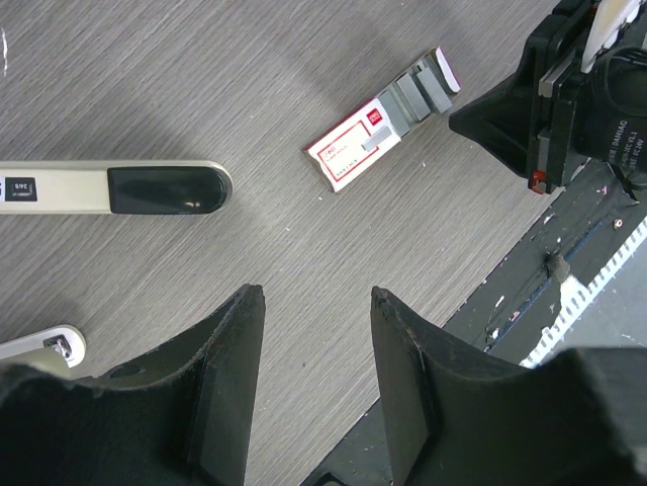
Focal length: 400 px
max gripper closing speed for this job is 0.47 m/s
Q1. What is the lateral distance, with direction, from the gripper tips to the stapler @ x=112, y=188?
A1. 11.2 cm left

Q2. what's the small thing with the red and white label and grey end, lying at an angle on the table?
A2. a small box, maybe of staples

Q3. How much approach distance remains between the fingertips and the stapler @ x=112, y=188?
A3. 8.1 cm

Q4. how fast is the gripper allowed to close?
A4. 0.47 m/s at most

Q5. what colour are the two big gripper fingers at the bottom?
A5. black

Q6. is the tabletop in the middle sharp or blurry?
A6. fairly sharp

